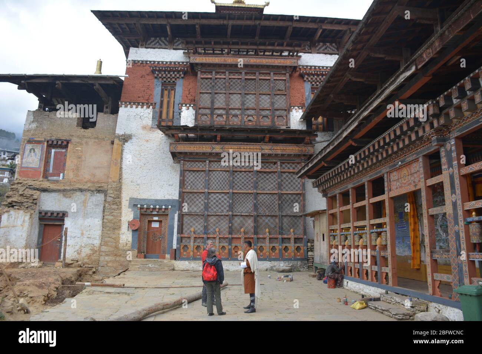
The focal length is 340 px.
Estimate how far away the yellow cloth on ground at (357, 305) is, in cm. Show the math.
Edge pixels: (350, 306), (367, 306)
Physical size: about 39.7 cm
Apparent size = 367 - 350 = 17 px
Depth = focal length * physical size / apparent size = 340 * 39.7 / 17 = 794.0 cm
